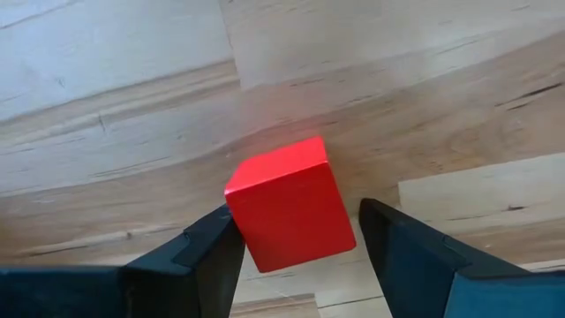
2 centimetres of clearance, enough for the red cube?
nope
